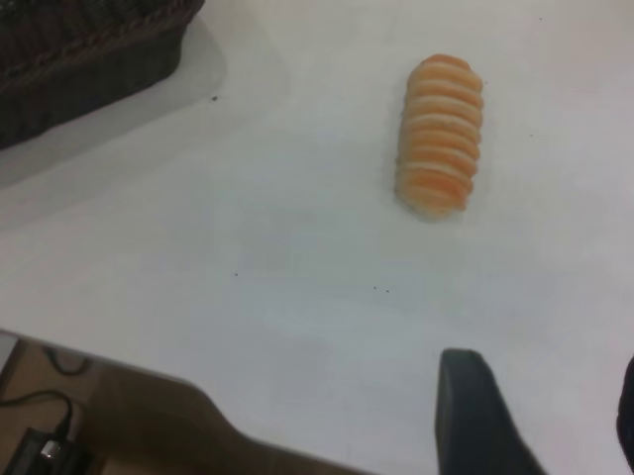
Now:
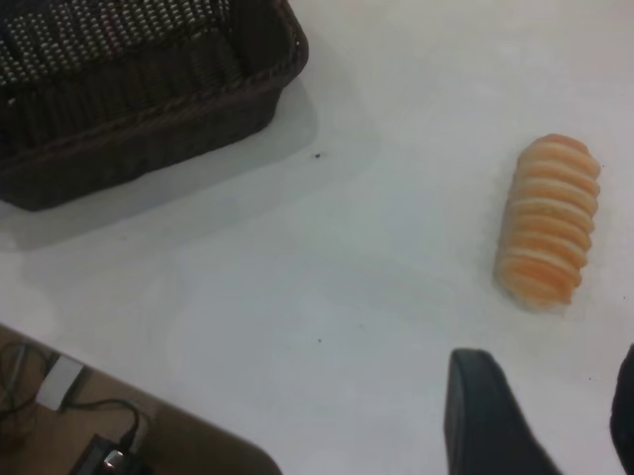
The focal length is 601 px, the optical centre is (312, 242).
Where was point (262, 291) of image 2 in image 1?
[173, 235]
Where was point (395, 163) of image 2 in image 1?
[293, 98]
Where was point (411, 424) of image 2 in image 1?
[332, 338]
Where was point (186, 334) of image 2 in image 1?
[100, 286]
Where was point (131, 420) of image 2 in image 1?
[64, 408]
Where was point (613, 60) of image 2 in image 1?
out of view
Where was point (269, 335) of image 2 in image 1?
[186, 276]
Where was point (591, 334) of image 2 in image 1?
[488, 236]
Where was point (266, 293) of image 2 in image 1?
[178, 236]
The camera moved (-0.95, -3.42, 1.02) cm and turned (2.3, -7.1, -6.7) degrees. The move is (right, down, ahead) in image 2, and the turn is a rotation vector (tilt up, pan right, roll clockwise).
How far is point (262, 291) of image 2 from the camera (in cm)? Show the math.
Same point in image 1: (173, 235)
Lens distortion: small
With the camera's turn undone = (173, 235) rotated by (-2.3, 7.1, 6.7) degrees = (250, 247)
Shift in y = 247 - 291 = -44 px
Pixels from centre = 247 - 242 = 5 px
Depth = (focal length * move down - pixels from centre * move ahead) / shift = (601 * (-3.42) - 5 * 1.02) / (-44) = (-2055.42 - 5.1) / (-44) = -2060.52 / (-44) = 46.8 cm
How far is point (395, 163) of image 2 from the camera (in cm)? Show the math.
Same point in image 1: (293, 98)
Lens distortion: small
With the camera's turn undone = (293, 98) rotated by (-2.3, 7.1, 6.7) degrees = (383, 126)
Shift in y = 126 - 163 = -37 px
Pixels from centre = 126 - 242 = -116 px
Depth = (focal length * move down - pixels from centre * move ahead) / shift = (601 * (-3.42) - (-116) * 1.02) / (-37) = (-2055.42 - (-118.32)) / (-37) = -1937.1 / (-37) = 52.4 cm
